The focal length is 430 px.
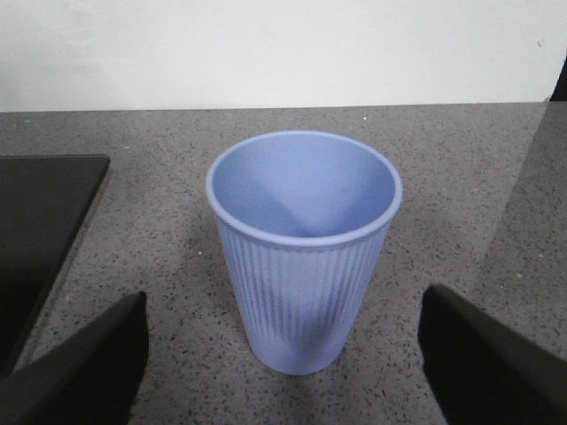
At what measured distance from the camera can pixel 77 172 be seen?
0.366 metres

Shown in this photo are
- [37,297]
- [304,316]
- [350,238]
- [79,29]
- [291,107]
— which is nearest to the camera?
[350,238]

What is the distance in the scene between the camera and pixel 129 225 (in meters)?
0.324

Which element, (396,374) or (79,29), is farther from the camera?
(79,29)

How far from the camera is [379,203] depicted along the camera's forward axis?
19.3 cm

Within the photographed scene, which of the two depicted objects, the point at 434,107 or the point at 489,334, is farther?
the point at 434,107

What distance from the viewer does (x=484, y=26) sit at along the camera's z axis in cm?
43.4

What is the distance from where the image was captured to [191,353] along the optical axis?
239 millimetres

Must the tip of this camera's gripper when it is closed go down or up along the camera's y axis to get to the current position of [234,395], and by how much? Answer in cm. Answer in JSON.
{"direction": "down", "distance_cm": 6.5}

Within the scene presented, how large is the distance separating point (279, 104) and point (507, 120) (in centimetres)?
24.1

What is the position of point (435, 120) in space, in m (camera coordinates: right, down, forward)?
(0.155, -0.086, 0.457)

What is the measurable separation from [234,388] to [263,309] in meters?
0.057

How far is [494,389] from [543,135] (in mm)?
426

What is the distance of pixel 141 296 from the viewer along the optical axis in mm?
109

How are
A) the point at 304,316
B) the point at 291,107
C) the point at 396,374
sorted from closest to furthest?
the point at 304,316, the point at 396,374, the point at 291,107

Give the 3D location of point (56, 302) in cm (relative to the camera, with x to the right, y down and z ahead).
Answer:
(-14.0, 6.0, 26.5)

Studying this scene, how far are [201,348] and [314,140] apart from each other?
0.130 m

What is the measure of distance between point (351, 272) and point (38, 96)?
16.41 inches

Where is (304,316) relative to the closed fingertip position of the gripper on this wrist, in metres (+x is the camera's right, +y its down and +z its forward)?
(0.007, 0.018, 0.073)

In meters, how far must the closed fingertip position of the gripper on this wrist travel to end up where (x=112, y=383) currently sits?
0.045

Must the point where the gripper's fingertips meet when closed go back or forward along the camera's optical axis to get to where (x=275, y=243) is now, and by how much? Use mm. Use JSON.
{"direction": "forward", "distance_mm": 42}

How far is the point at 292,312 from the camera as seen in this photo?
19.0cm

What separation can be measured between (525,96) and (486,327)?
0.480 m

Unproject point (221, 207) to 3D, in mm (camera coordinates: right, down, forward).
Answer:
(-26, 2, 171)

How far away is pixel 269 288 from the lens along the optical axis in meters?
0.182

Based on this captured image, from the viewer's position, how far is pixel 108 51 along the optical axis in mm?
425
